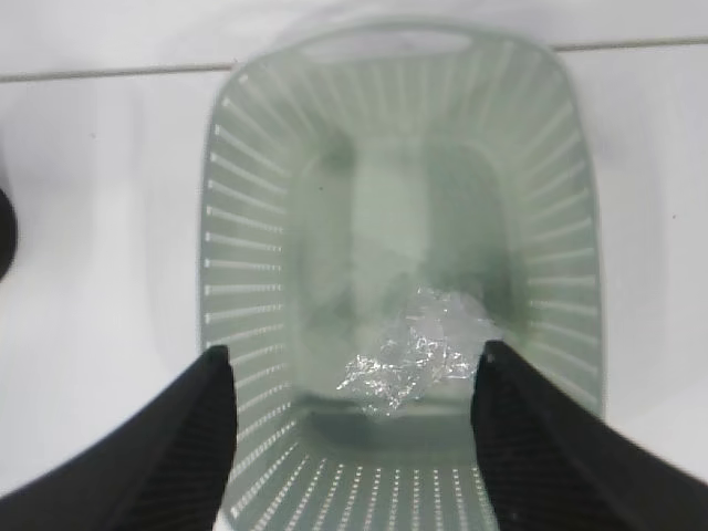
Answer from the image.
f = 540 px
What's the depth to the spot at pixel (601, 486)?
6.7 centimeters
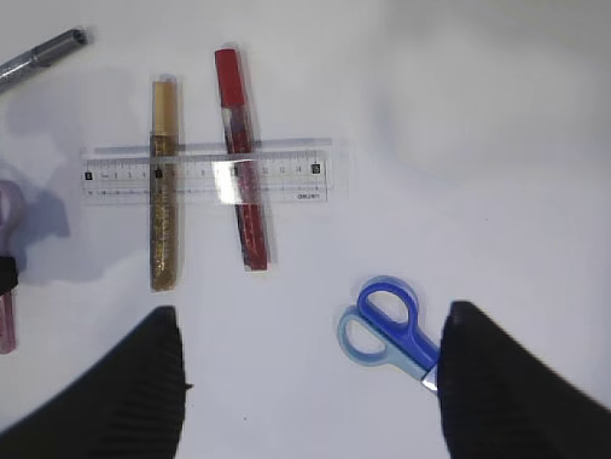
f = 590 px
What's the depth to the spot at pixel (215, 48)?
34.7 centimeters
